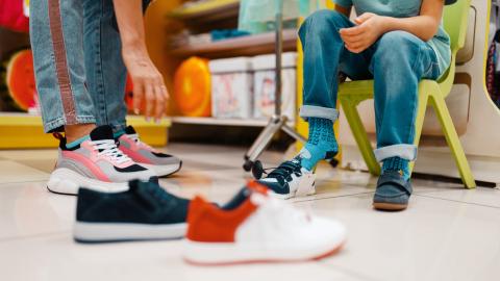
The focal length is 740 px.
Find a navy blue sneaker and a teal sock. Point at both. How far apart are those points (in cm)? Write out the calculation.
Navy blue sneaker: at (129, 214), depth ≈ 104.8 cm
Teal sock: at (319, 143), depth ≈ 139.1 cm
Offset in the image plane ≈ 31.8 cm
Depth offset = 139.1 − 104.8 = 34.3 cm
Total distance = √(offset in the image plane² + depth offset²) = √(31.8² + 34.3²) = 46.8 cm
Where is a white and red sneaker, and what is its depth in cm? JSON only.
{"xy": [256, 230], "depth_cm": 97.8}
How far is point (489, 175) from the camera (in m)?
1.573
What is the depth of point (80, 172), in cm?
137.6
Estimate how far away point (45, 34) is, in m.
1.354
